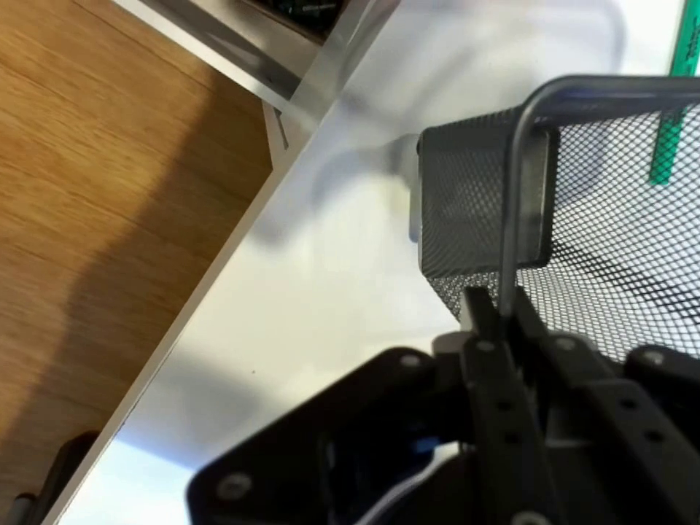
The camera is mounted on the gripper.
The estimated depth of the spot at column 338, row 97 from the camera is 243 mm.
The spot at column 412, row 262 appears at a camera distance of 284 mm.
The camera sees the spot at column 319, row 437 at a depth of 97 mm.
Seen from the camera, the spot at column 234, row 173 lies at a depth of 995 mm.
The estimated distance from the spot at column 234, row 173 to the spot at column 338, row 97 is 784 mm.
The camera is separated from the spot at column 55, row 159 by 936 mm.
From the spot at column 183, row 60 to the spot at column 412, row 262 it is 765 mm.
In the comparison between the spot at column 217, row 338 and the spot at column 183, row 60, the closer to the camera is the spot at column 217, row 338.
